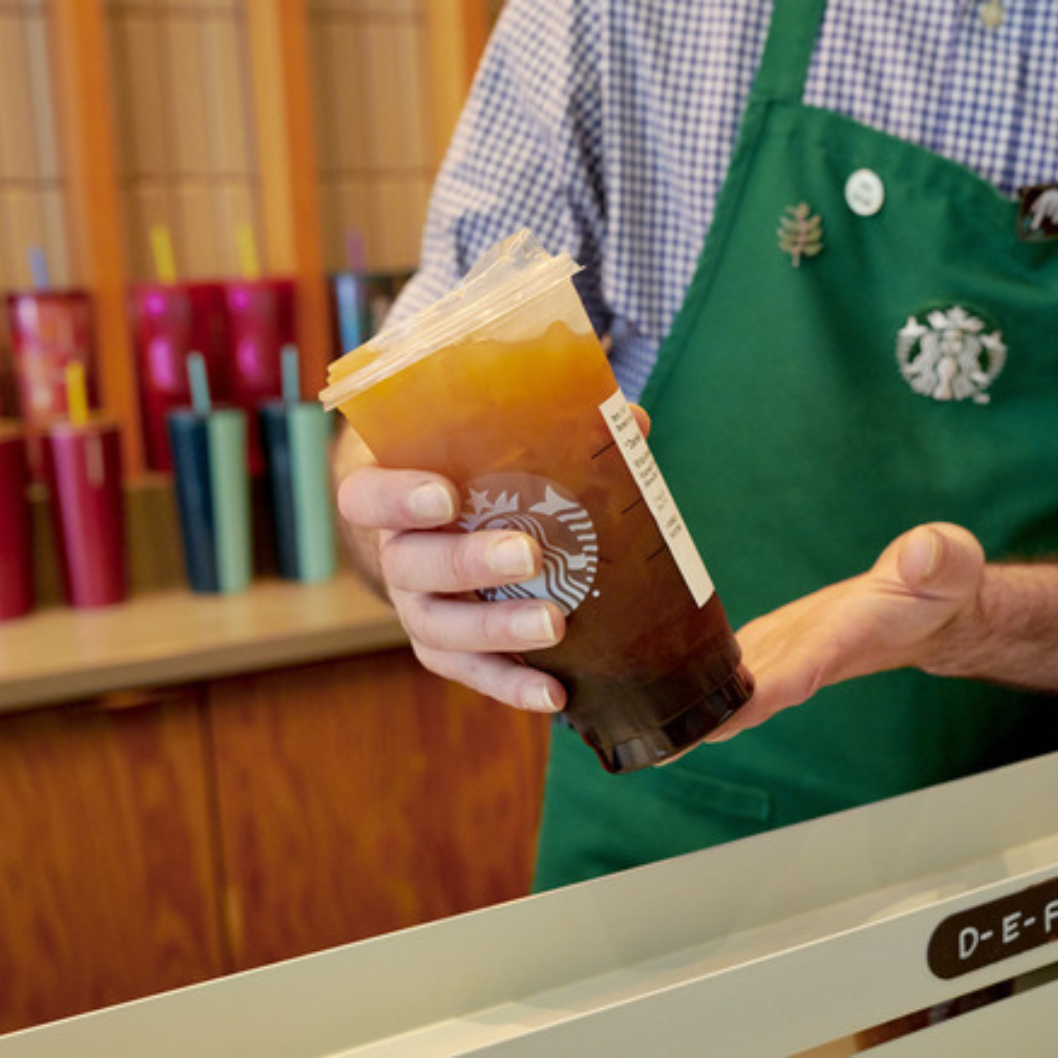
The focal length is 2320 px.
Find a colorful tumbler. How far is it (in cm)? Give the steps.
Pixel: (211, 489)
Edges: (199, 356), (223, 593)
Apparent size = sqrt((223 - 199)^2 + (593 - 356)^2) = 238 px
Real size ≈ 20.5 cm
Distance = focal length * real size / apparent size = 2320 * 20.5 / 238 = 199.8 cm
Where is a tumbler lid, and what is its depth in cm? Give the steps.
Pixel: (455, 315)
Edges: (322, 392), (566, 254)
Apparent size = sqrt((566 - 322)^2 + (392 - 254)^2) = 280 px
Real size ≈ 11.4 cm
Distance = focal length * real size / apparent size = 2320 * 11.4 / 280 = 94.5 cm
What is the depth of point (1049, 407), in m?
1.298
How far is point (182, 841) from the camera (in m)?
1.851
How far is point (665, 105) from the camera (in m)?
1.283
